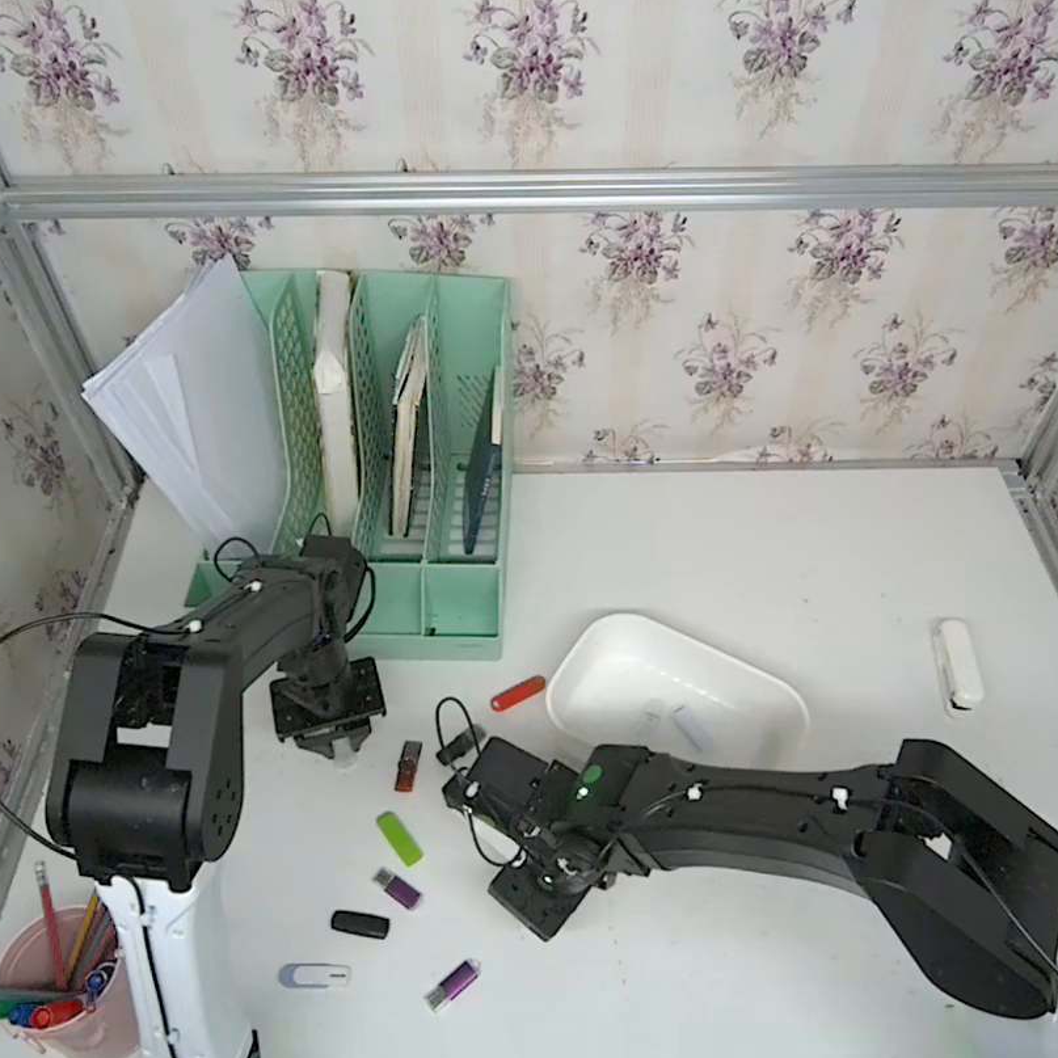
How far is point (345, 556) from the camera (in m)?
0.873
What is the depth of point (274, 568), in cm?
75.1
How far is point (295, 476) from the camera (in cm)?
110.2
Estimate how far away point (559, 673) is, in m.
0.962
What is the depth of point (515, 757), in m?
0.710
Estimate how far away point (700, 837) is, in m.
0.577
